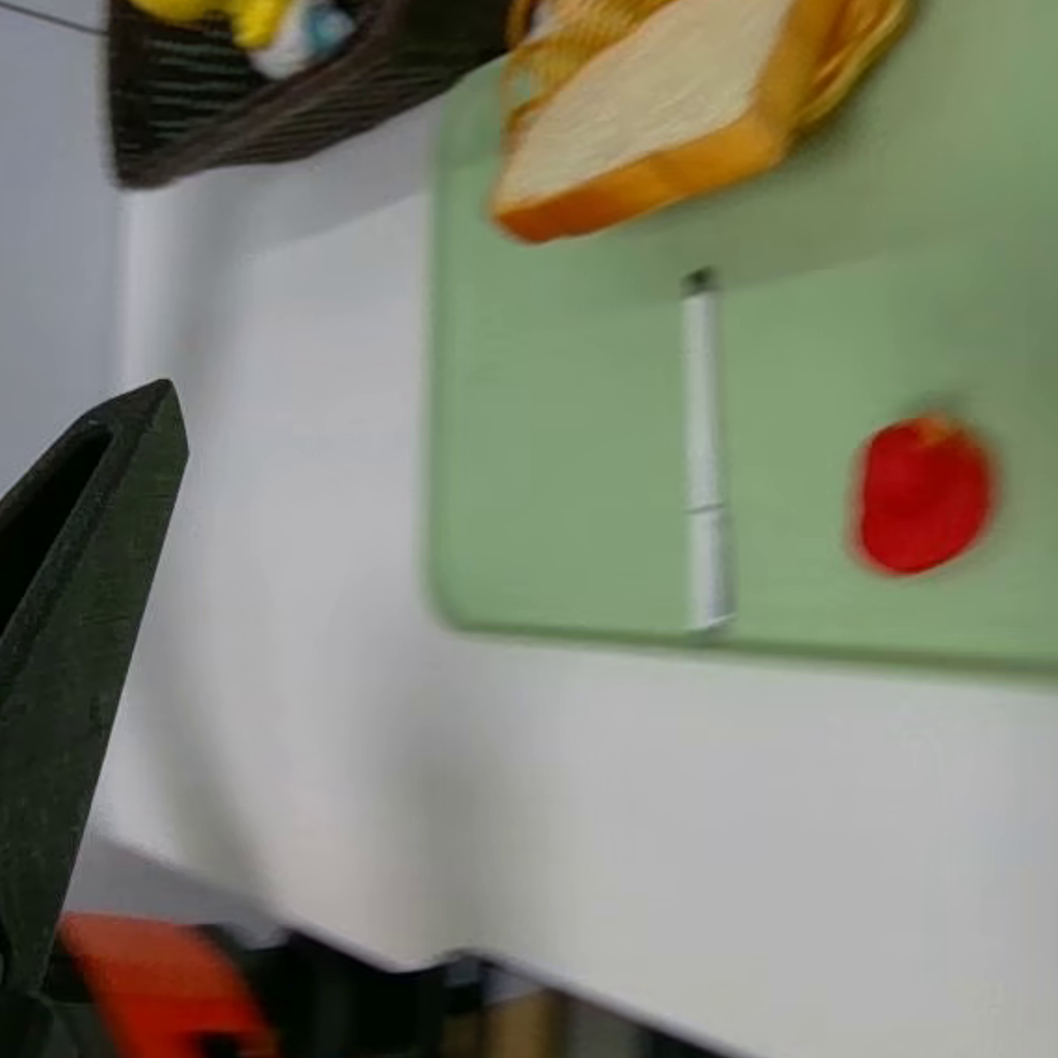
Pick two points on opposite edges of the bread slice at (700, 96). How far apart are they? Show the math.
Real size ≈ 13.1 cm
Edge pixels: (495, 219), (840, 13)
Size in pixels = √((840 − 495)² + (219 − 13)²) = 402 px
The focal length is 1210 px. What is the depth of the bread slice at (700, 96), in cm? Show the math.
Depth = focal length × real size ÷ size in pixels = 1210 × 13.1 ÷ 402 = 39.4 cm
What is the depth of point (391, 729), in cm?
60.4
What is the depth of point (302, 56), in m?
0.642
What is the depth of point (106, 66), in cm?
69.0
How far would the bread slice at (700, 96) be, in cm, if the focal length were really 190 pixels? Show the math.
Depth = focal length × real size ÷ size in pixels = 190 × 13.1 ÷ 402 = 6.2 cm
